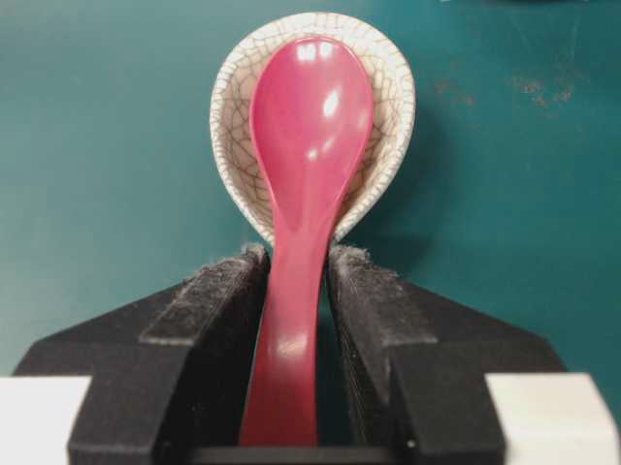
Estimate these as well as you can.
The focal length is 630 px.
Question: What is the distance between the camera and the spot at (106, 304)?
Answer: The depth is 7.5 inches.

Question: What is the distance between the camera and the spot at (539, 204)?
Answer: The depth is 8.1 inches.

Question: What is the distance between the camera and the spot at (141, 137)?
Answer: The depth is 8.8 inches.

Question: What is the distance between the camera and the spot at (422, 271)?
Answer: The depth is 7.6 inches.

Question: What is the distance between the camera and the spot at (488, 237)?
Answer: The depth is 7.8 inches.

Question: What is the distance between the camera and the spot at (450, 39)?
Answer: The depth is 9.6 inches.

